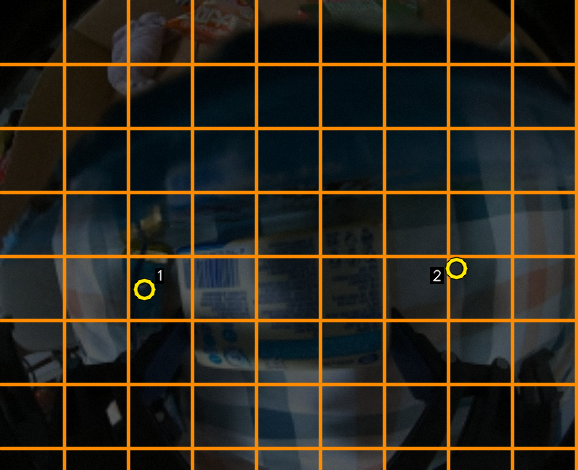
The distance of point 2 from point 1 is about 16 cm.
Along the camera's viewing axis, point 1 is 10 cm out.
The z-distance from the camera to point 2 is 9 cm.
